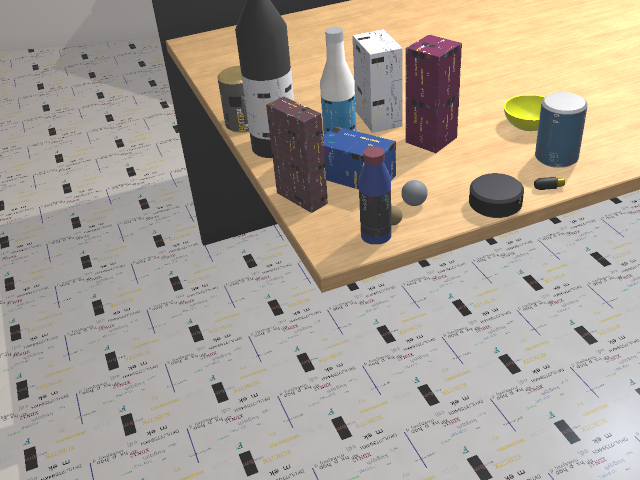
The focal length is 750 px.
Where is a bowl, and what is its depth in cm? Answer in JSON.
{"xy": [524, 110], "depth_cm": 143.6}
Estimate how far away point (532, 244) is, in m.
2.150
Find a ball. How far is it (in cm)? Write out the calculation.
Location: (414, 193)
Endpoints: (401, 193), (427, 193)
Apparent size = 427 - 401 = 26 px
Physical size ≈ 4.2 cm
Distance from the camera = focal length * physical size / apparent size = 750 * 4.2 / 26 = 121.2 cm
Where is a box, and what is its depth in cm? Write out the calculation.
Location: (432, 92)
Endpoints: (428, 150), (434, 36)
Apparent size = sqrt((434 - 428)^2 + (150 - 36)^2) = 114 px
Physical size ≈ 19.9 cm
Distance from the camera = focal length * physical size / apparent size = 750 * 19.9 / 114 = 130.9 cm
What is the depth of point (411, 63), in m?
1.290
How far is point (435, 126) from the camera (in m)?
1.325
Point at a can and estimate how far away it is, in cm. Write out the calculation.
Location: (496, 195)
Endpoints: (469, 195), (523, 195)
Apparent size = 523 - 469 = 54 px
Physical size ≈ 8.3 cm
Distance from the camera = focal length * physical size / apparent size = 750 * 8.3 / 54 = 115.3 cm
